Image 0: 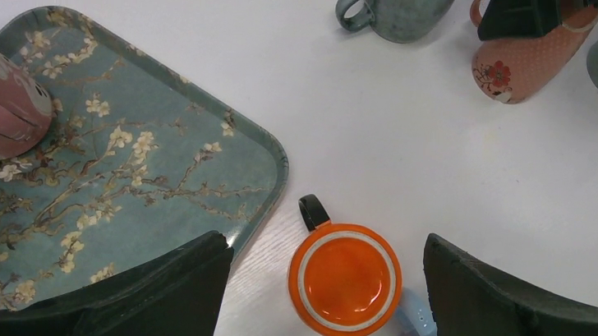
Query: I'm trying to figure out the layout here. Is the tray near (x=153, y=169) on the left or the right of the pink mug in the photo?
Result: right
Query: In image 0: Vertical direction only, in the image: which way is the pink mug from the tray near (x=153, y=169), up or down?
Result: up
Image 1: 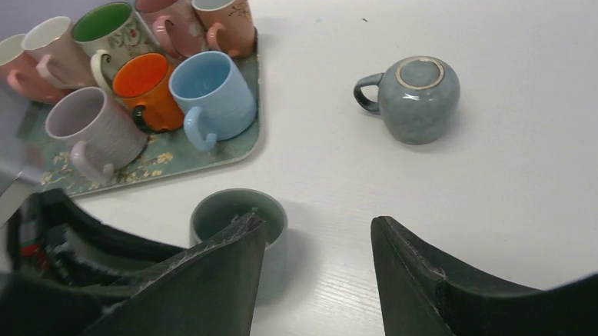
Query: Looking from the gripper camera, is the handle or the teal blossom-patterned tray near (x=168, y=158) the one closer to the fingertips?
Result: the handle
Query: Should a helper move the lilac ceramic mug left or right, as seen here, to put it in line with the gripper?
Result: right
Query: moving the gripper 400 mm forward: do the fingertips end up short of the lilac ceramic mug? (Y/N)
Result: N
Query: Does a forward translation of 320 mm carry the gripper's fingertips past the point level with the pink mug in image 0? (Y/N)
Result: Y
